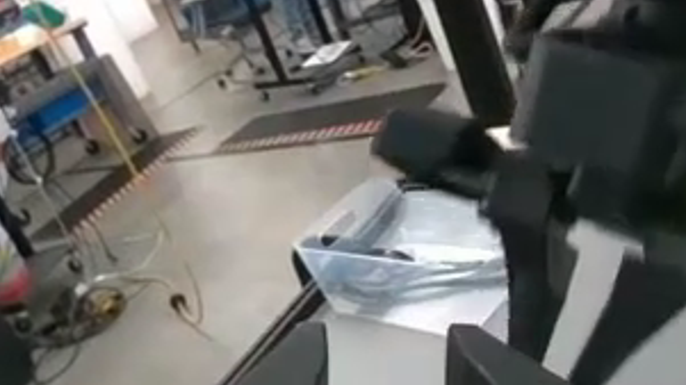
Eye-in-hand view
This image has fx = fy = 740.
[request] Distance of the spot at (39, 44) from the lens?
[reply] 4.84 metres
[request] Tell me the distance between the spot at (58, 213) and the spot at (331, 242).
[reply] 3.68 metres
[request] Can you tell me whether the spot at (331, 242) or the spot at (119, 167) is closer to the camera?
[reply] the spot at (331, 242)
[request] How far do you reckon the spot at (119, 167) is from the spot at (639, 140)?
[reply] 5.19 metres
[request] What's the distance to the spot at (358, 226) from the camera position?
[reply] 0.81 metres
